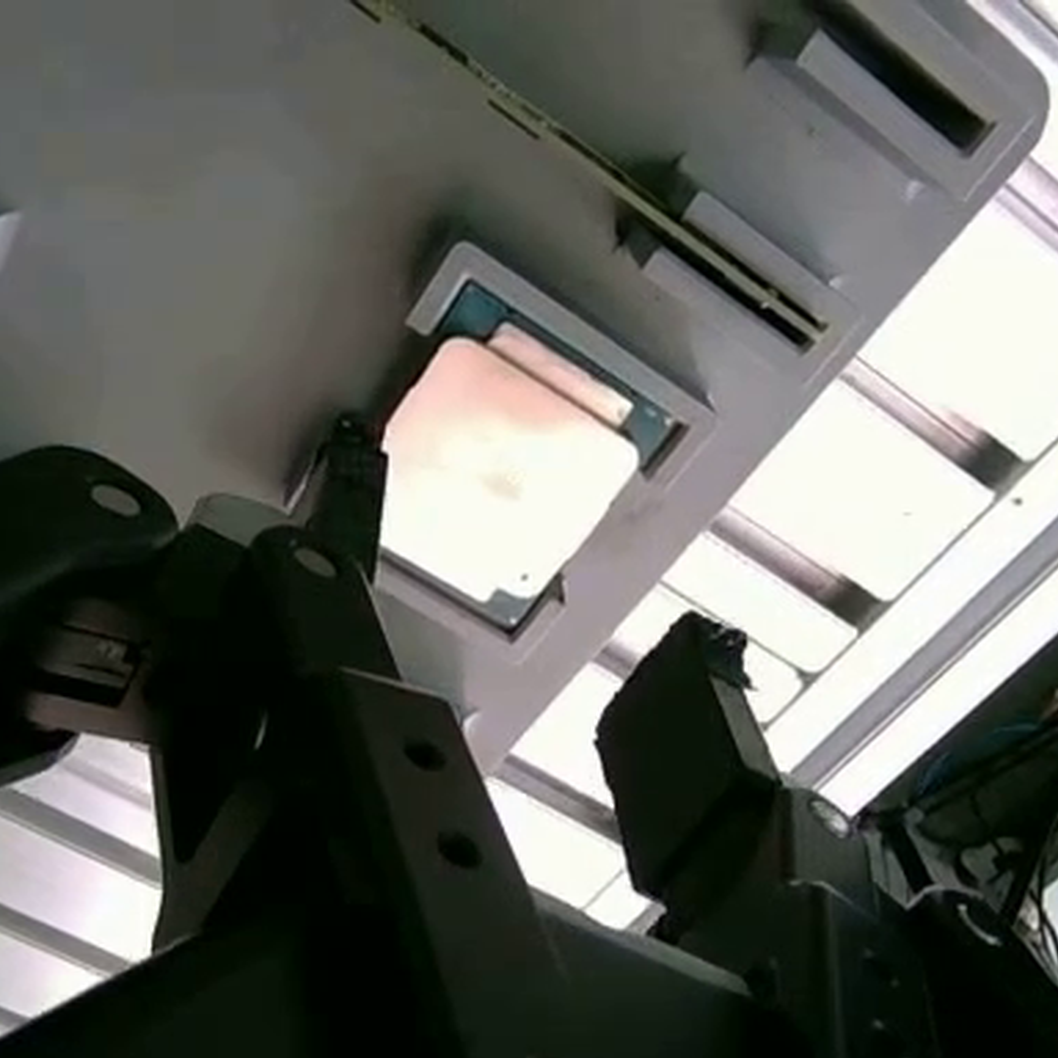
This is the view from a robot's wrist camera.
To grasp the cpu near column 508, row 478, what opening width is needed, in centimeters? 4.3
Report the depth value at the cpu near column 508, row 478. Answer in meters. 0.203
